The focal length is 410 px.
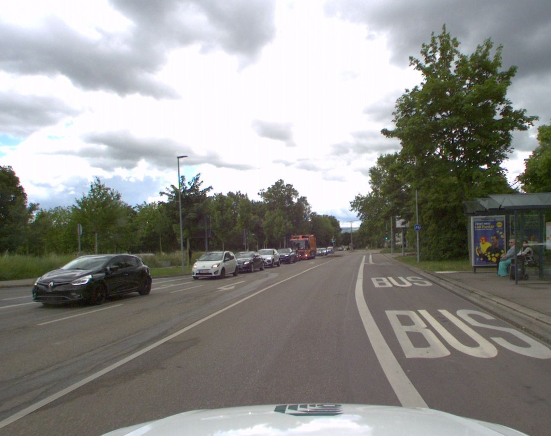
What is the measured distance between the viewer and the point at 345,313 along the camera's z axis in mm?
8895

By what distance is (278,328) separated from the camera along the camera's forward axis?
744cm

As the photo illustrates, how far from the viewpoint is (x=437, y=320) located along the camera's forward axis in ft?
25.0

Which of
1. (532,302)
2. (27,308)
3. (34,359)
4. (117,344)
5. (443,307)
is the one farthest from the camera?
(27,308)

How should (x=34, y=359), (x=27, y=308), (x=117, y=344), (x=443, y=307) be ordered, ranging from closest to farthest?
(x=34, y=359) → (x=117, y=344) → (x=443, y=307) → (x=27, y=308)

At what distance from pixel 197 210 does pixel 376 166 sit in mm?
54236

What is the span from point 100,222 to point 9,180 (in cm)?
662

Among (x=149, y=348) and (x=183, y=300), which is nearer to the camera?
(x=149, y=348)

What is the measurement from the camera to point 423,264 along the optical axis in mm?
22533

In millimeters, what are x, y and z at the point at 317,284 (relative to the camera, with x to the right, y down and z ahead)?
(1653, 2516, 15494)

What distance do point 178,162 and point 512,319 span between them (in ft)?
83.7

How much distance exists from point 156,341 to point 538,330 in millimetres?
6344

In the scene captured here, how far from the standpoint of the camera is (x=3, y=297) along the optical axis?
44.3 feet

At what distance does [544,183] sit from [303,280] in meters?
16.4

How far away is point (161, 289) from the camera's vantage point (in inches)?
604

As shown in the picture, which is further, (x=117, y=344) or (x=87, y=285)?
(x=87, y=285)

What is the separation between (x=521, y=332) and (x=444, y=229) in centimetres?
2006

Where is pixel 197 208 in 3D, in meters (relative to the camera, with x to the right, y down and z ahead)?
(-5.49, -0.58, 30.48)

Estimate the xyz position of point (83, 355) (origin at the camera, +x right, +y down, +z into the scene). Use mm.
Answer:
(-2713, 1944, 5938)

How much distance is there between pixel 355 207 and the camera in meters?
74.5

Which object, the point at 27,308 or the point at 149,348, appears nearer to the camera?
the point at 149,348

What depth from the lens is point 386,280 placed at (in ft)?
52.0

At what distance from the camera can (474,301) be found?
9.92 m
